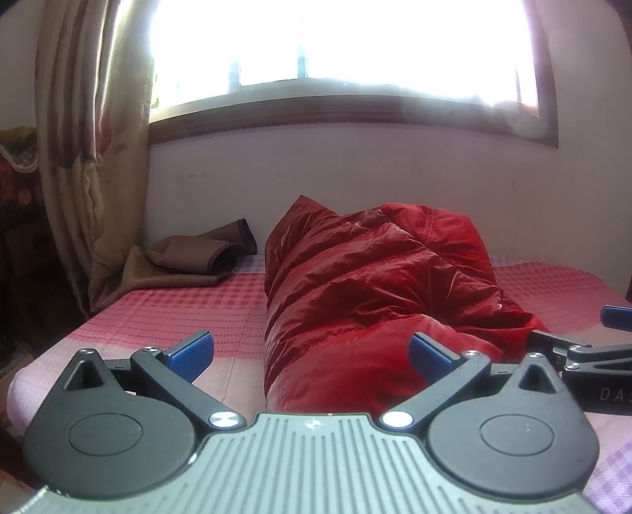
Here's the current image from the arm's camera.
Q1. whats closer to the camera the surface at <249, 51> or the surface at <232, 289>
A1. Pretty sure it's the surface at <232, 289>.

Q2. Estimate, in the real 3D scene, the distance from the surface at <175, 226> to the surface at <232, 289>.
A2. Around 13.8 in.

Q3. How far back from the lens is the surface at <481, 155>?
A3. The depth is 24.3 in.

